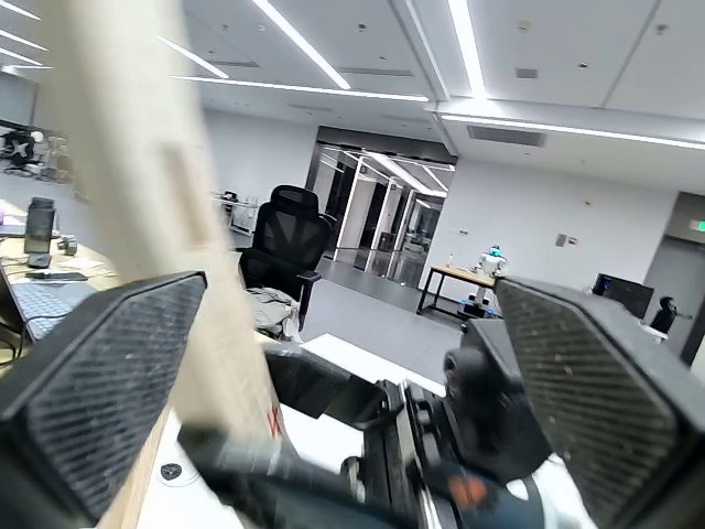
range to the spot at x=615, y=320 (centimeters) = 6.1
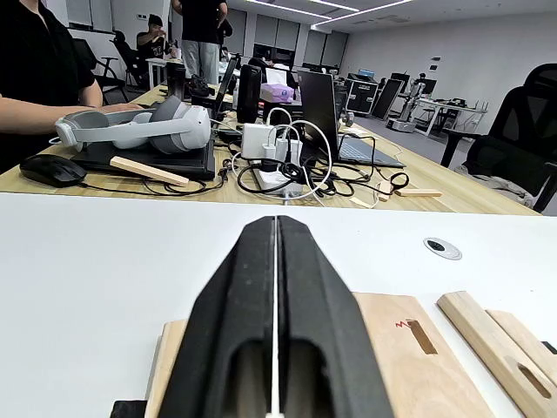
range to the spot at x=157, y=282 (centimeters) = 30.9
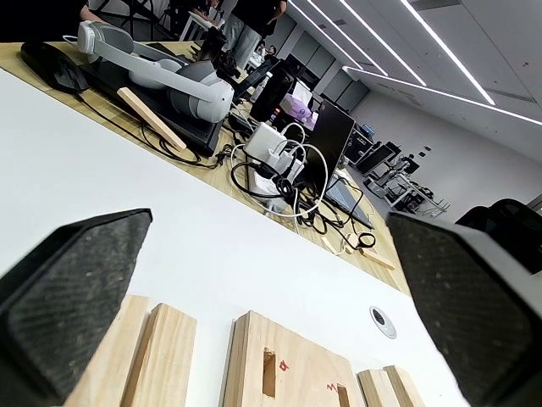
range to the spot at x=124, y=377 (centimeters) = 16.8
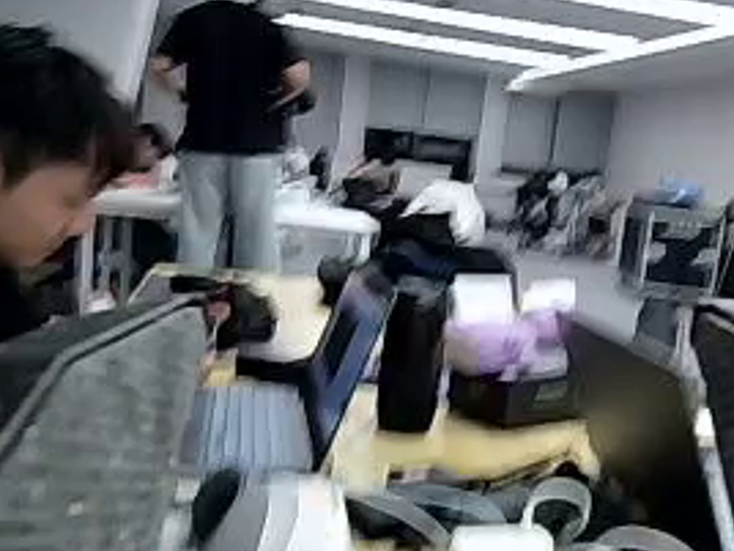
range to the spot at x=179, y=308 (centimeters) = 9.5
